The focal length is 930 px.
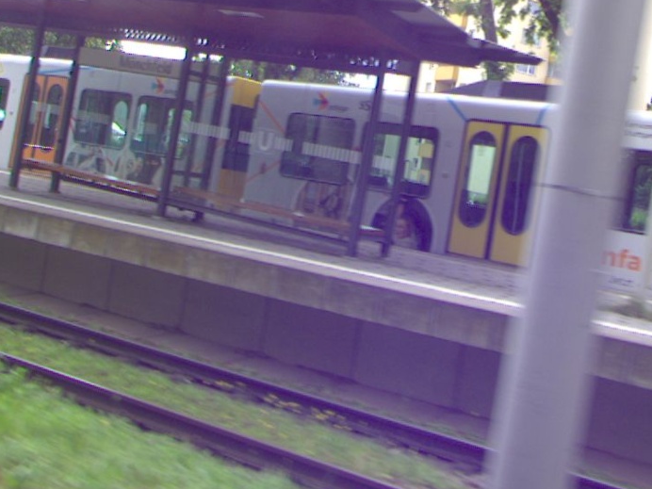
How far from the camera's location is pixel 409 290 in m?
8.91

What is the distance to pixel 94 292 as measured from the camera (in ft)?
39.0

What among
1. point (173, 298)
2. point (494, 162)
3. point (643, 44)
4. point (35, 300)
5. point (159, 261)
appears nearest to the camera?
point (643, 44)

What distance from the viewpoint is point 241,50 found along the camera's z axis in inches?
507

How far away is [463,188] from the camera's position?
46.8 feet

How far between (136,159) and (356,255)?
27.8ft

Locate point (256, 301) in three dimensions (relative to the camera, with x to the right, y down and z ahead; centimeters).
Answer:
(-74, 60, 1050)

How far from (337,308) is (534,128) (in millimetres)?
5823

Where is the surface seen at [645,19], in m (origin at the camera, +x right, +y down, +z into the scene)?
(1.22, -0.82, 3.41)

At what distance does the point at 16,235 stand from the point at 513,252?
6824 millimetres

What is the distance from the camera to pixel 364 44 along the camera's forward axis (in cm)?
1152

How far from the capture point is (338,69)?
11.8 meters

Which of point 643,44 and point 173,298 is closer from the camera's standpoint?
point 643,44

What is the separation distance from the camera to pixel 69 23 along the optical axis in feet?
49.2

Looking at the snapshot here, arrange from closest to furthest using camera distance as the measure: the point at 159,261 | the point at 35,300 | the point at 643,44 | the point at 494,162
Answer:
1. the point at 643,44
2. the point at 159,261
3. the point at 35,300
4. the point at 494,162

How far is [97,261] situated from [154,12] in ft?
12.4

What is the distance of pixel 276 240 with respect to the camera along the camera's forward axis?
42.6 ft

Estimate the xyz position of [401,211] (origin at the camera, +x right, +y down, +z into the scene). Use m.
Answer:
(1.24, -0.52, 14.93)

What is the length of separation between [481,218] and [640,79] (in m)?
13.5

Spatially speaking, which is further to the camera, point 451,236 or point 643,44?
point 451,236

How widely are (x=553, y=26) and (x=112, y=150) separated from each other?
12099mm

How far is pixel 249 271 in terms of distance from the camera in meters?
9.69

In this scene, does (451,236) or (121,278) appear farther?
(451,236)
